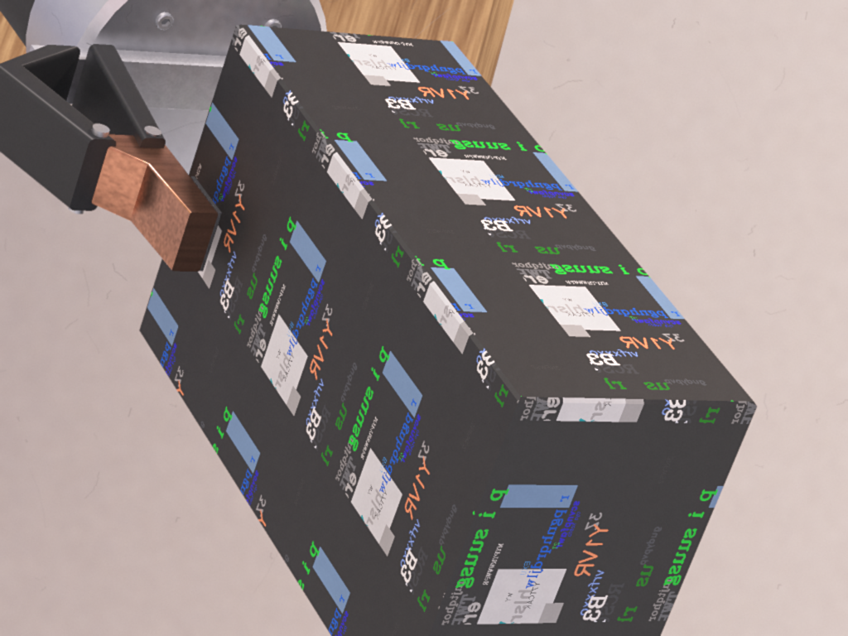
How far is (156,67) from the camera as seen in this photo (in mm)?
954

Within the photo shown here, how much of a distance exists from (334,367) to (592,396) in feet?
0.282

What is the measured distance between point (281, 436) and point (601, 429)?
10.9 cm

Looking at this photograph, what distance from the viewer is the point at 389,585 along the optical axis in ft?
2.680

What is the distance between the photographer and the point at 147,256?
214.1 centimetres

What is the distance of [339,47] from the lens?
0.899 meters

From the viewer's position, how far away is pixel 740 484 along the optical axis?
1981 mm

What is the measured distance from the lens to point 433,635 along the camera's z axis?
801 mm

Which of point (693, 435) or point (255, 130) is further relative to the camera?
point (255, 130)

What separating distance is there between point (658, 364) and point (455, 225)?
0.064 metres

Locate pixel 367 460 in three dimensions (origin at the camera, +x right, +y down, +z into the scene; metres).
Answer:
(-0.013, 0.034, 0.828)

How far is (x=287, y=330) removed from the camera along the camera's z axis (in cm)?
86.4

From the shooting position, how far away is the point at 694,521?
2.678ft

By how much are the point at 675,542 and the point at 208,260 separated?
0.518 ft

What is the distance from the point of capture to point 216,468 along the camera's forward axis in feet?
6.682

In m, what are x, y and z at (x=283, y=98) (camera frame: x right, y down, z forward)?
(-0.035, -0.055, 0.869)

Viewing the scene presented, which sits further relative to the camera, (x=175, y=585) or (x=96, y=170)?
(x=175, y=585)

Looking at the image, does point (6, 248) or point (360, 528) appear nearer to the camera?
point (360, 528)

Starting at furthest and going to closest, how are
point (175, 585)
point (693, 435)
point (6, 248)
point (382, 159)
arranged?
point (6, 248), point (175, 585), point (382, 159), point (693, 435)

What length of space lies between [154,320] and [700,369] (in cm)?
18.2

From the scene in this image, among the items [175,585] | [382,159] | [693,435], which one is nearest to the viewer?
[693,435]

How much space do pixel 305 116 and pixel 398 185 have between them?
34 millimetres

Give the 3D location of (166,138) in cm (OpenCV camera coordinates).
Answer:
(-7.2, -5.0, 97.7)
